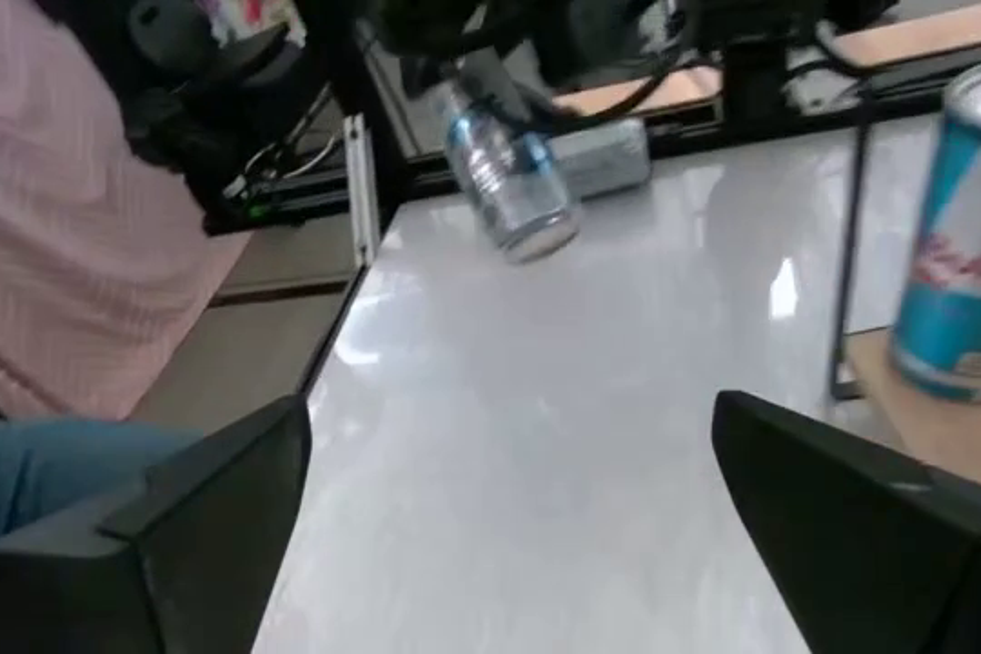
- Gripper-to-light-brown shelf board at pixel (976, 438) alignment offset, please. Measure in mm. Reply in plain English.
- Slide 207 mm to the right and 75 mm down.
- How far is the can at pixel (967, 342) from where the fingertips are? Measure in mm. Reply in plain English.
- The fingertips are 235 mm from the can at pixel (967, 342).
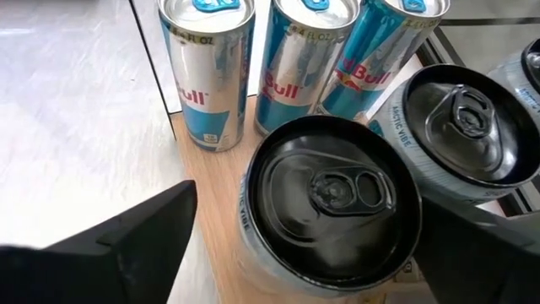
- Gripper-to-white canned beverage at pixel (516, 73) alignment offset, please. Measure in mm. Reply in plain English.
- Slide 103 mm to the right and 46 mm up.
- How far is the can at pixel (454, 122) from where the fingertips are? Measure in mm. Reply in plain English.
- The fingertips are 68 mm from the can at pixel (454, 122).
